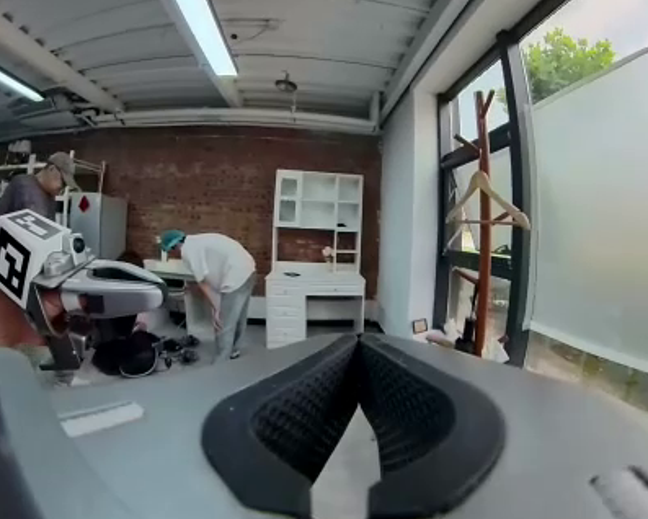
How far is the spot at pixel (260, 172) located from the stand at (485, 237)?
My estimate is 2.83 m.

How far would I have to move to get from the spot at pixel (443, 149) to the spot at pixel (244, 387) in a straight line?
It comes to 2.34 m.

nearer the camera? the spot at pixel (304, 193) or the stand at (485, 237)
Looks like the stand at (485, 237).

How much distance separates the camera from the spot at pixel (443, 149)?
The depth is 1.89 m.

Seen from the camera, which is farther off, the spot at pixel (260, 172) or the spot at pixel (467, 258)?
My answer is the spot at pixel (260, 172).

